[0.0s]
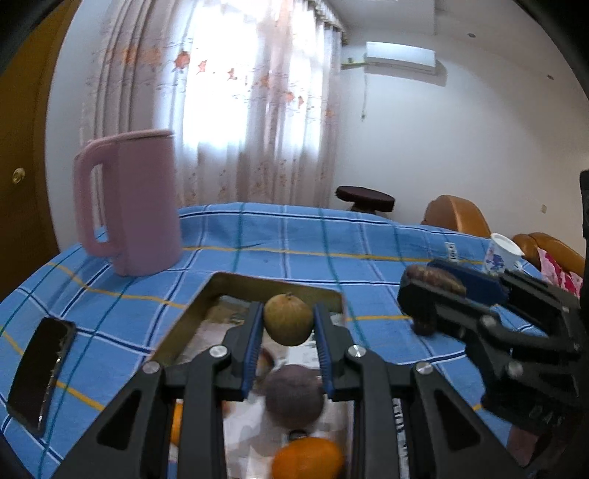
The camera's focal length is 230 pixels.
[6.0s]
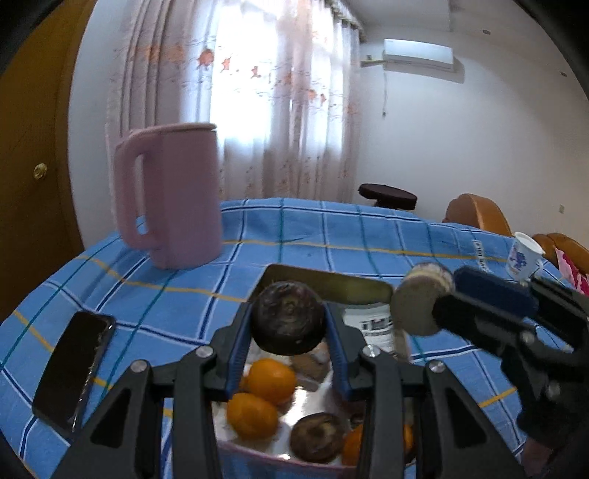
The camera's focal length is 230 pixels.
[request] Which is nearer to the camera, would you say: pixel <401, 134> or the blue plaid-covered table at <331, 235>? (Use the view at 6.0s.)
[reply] Checking pixel <401, 134> against the blue plaid-covered table at <331, 235>, the one with less depth is the blue plaid-covered table at <331, 235>.
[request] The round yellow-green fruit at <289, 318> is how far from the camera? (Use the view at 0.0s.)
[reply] The z-distance from the camera to the round yellow-green fruit at <289, 318> is 4.2 inches.
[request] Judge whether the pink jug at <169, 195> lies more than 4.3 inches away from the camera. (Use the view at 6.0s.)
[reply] yes
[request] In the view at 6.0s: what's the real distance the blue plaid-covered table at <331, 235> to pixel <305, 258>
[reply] A string stretched from the blue plaid-covered table at <331, 235> to pixel <305, 258> would measure 3.2 inches.
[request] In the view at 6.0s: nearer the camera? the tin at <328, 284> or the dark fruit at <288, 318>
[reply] Between the tin at <328, 284> and the dark fruit at <288, 318>, the one closer to the camera is the dark fruit.
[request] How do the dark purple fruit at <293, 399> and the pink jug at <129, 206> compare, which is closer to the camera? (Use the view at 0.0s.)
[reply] The dark purple fruit at <293, 399> and the pink jug at <129, 206> differ in depth, and the closer of them is the dark purple fruit.
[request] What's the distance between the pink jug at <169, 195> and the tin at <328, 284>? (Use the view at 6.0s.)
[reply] A string stretched from the pink jug at <169, 195> to the tin at <328, 284> would measure 9.3 inches.
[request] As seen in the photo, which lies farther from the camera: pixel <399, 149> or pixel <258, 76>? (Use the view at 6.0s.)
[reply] Ranking pixel <399, 149> and pixel <258, 76> by depth, the farther comes out as pixel <399, 149>.
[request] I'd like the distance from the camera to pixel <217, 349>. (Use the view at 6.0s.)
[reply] The depth of pixel <217, 349> is 3.1 inches.
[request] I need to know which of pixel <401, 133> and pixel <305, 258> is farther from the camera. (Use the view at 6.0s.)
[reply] Measured from the camera, the farther of pixel <401, 133> and pixel <305, 258> is pixel <401, 133>.
